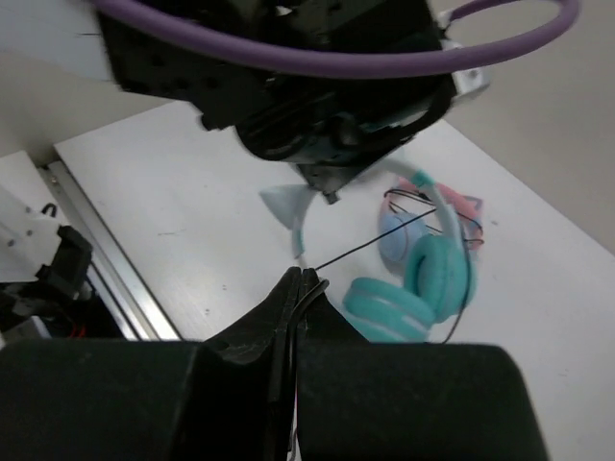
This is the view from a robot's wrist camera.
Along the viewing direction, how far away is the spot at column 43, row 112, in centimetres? approx. 57.7 centimetres
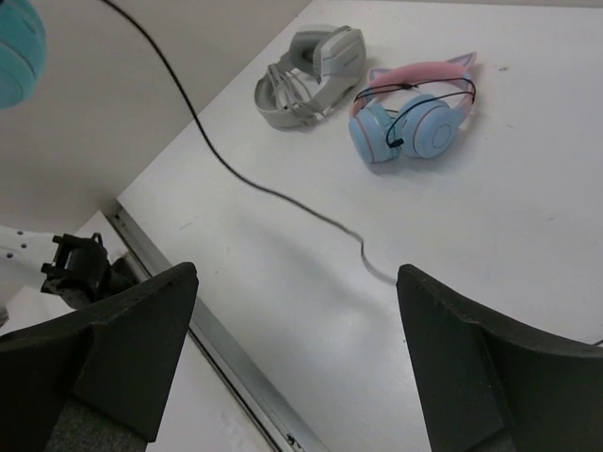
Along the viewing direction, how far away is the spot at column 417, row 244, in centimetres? approx. 45.5 centimetres
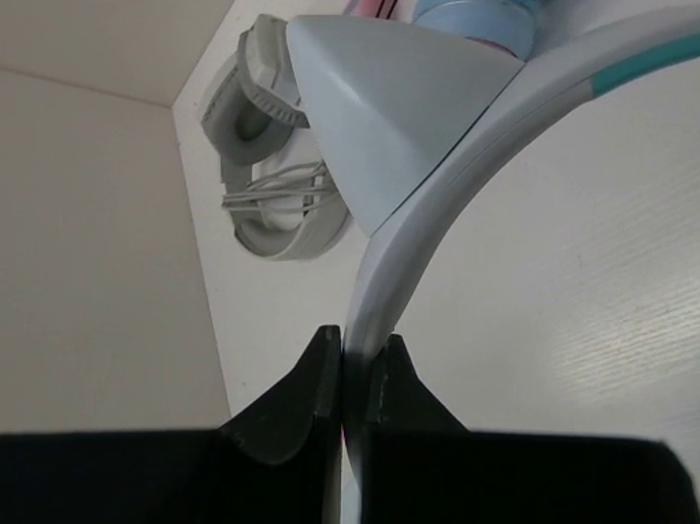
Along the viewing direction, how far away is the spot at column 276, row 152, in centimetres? approx. 61.0 centimetres
